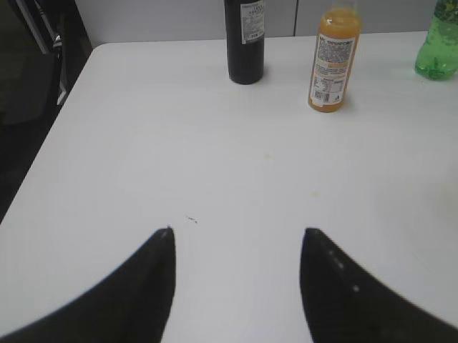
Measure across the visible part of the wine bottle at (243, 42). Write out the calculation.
Real size: about 5.5 cm
Opposite edges: (227, 42), (263, 42)
Apparent size = 263 - 227 = 36 px
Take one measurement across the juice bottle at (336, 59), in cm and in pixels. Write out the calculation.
Real size: about 4.9 cm
Opposite edges: (314, 54), (352, 63)
Apparent size = sqrt((352 - 314)^2 + (63 - 54)^2) = 39 px
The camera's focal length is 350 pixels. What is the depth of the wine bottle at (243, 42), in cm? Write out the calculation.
Distance = focal length * real size / apparent size = 350 * 5.5 / 36 = 53.5 cm
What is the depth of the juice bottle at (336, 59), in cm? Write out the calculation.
Distance = focal length * real size / apparent size = 350 * 4.9 / 39 = 44.0 cm
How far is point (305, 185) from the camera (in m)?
0.428
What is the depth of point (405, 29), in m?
0.654
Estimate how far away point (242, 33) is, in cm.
50.7
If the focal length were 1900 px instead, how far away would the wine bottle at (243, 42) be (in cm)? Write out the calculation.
Distance = focal length * real size / apparent size = 1900 * 5.5 / 36 = 290.3 cm
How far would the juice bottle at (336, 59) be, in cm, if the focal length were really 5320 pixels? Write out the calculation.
Distance = focal length * real size / apparent size = 5320 * 4.9 / 39 = 668.4 cm
